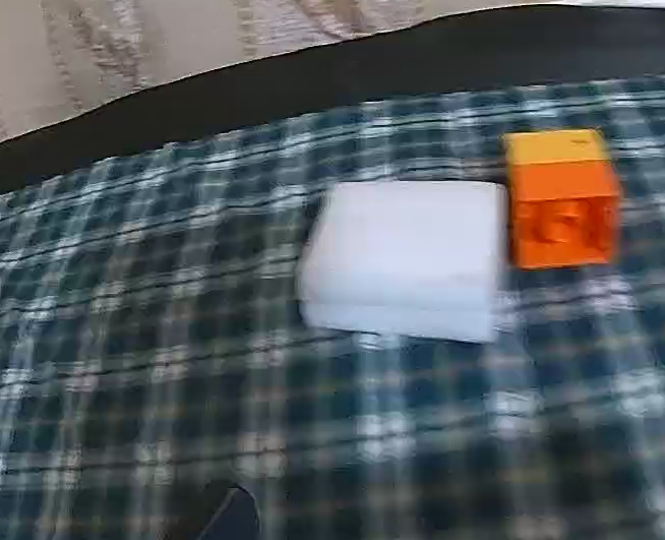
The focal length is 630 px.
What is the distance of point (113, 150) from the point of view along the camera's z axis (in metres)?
0.337

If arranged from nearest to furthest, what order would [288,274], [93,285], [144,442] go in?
[144,442], [288,274], [93,285]

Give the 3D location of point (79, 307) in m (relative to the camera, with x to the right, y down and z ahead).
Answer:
(-0.109, 0.014, 0.251)

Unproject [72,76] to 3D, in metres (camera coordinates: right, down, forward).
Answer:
(-0.168, -0.117, 0.356)

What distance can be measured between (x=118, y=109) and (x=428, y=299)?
0.270 metres

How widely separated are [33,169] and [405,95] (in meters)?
0.229

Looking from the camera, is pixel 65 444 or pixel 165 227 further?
pixel 165 227

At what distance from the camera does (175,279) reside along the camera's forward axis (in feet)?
0.809

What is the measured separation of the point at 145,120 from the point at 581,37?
0.248 metres

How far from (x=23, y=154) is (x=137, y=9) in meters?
0.119

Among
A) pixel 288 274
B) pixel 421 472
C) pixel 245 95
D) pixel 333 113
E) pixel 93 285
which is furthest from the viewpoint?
pixel 245 95

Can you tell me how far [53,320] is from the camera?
250 millimetres

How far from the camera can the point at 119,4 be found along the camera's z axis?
317 mm

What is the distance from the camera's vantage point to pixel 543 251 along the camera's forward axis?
0.201 m

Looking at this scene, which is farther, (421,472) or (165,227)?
(165,227)

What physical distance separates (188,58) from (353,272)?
0.236m

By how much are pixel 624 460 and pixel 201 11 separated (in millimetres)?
317

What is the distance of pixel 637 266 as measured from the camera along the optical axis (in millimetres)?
195

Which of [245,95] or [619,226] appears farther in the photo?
[245,95]

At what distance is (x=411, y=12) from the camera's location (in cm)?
34.1

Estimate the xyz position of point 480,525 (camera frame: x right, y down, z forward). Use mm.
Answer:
(36, 66, 149)

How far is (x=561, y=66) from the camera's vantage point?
0.968 ft

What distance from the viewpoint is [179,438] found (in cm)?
19.4
